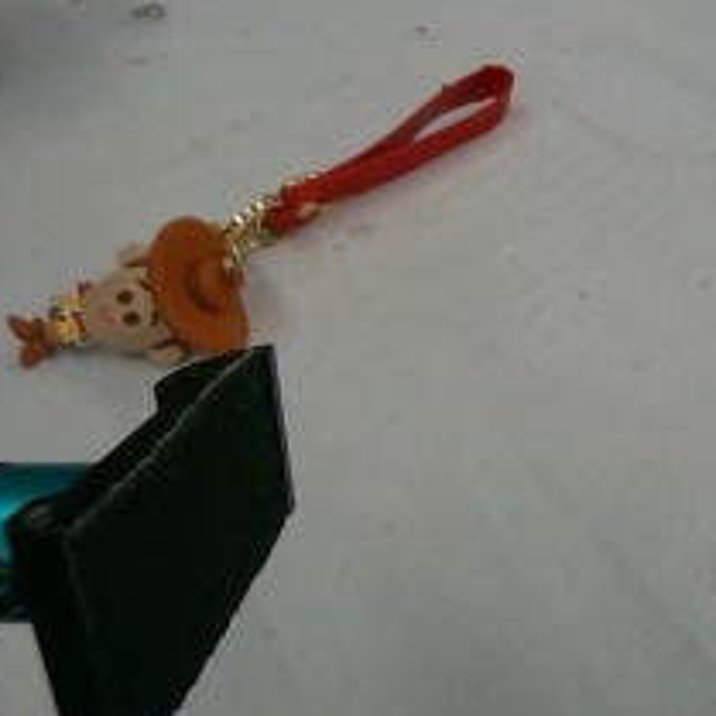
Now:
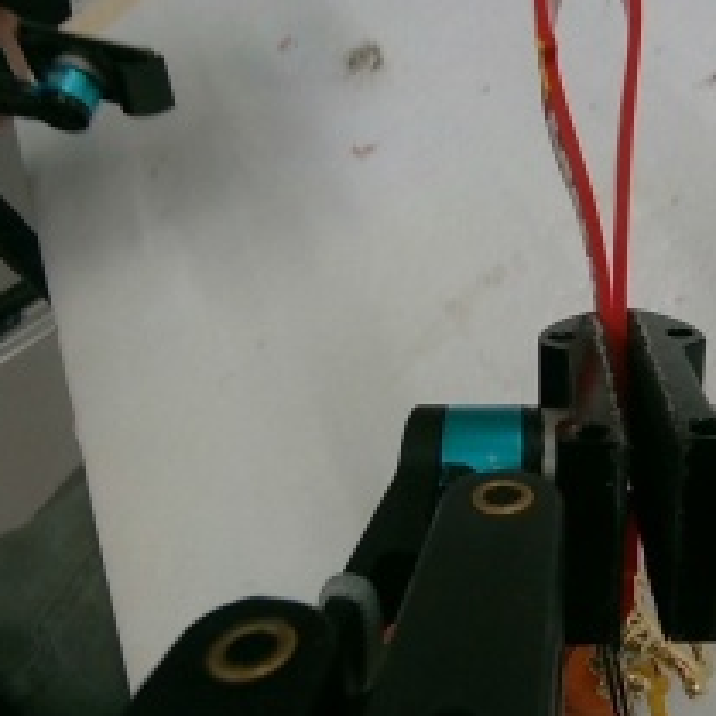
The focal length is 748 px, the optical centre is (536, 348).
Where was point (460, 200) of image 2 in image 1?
[215, 88]
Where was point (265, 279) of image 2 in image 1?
[28, 133]
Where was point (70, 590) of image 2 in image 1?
out of view
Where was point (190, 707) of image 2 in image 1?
on the gripper
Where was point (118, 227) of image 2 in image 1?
out of view
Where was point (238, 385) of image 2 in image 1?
out of view
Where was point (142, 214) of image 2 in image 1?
out of view
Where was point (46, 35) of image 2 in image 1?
moved
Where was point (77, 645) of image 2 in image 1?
out of view
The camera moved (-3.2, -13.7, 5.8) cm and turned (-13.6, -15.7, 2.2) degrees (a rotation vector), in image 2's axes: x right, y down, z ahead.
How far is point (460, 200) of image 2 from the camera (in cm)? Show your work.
In image 1: (215, 88)
Lens distortion: small
Corrected for the turn = (215, 88) rotated by (13.6, 15.7, -2.2) degrees = (403, -92)
Disparity in y = -92 − 200 = -292 px
Pixels from centre = -92 − 348 = -440 px
Depth = (focal length × move down − pixels from centre × move ahead) / disparity = (748 × (-13.7) − (-440) × 5.8) / (-292) = (-10247.6 − (-2552)) / (-292) = -7695.6 / (-292) = 26.4 cm
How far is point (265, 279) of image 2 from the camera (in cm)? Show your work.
In image 1: (28, 133)
Lens distortion: small
Corrected for the turn = (28, 133) rotated by (13.6, 15.7, -2.2) degrees = (245, -16)
Disparity in y = -16 − 279 = -295 px
Pixels from centre = -16 − 348 = -364 px
Depth = (focal length × move down − pixels from centre × move ahead) / disparity = (748 × (-13.7) − (-364) × 5.8) / (-295) = (-10247.6 − (-2111.2)) / (-295) = -8136.4 / (-295) = 27.6 cm
